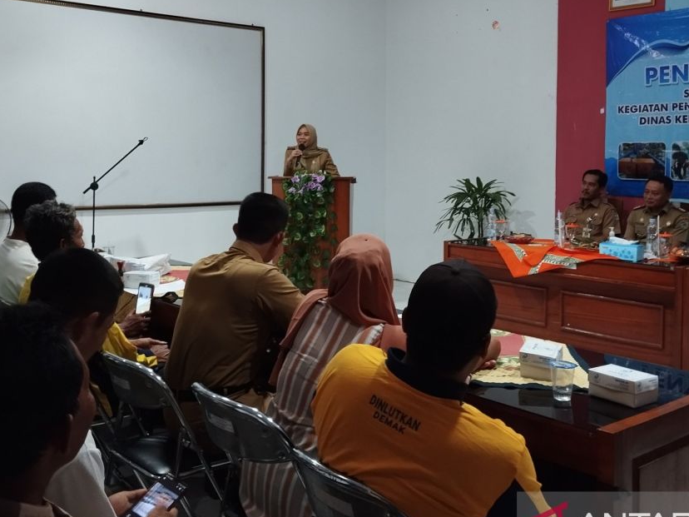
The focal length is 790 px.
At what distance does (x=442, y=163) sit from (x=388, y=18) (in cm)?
175

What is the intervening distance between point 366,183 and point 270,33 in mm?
1911

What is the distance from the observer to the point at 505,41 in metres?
7.32

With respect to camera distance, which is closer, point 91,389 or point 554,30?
point 91,389

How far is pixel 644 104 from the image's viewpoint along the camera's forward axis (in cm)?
640

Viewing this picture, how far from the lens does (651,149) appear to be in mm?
6354

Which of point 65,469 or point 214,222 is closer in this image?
point 65,469

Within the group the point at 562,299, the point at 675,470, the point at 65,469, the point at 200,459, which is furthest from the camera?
the point at 562,299

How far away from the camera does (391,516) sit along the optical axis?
1.46 meters

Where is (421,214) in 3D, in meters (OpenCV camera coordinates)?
(0.79, -0.46, 8.23)

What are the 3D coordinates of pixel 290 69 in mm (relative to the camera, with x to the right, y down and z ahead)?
(-529, -1859, 7677)

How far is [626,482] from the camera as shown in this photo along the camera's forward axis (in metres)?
1.82

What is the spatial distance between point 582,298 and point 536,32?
2990 millimetres

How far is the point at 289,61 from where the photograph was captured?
7654mm

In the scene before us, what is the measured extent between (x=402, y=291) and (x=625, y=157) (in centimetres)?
253

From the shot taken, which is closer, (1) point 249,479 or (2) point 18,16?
(1) point 249,479

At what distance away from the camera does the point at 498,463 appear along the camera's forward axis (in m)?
1.41

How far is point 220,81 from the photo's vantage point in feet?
23.4

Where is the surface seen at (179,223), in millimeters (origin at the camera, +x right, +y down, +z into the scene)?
(-1487, -315, 7011)

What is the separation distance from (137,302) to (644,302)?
3.00 metres

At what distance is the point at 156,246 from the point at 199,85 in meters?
1.50

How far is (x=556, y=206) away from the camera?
707cm

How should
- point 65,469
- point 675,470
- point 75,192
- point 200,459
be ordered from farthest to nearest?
point 75,192 → point 200,459 → point 675,470 → point 65,469
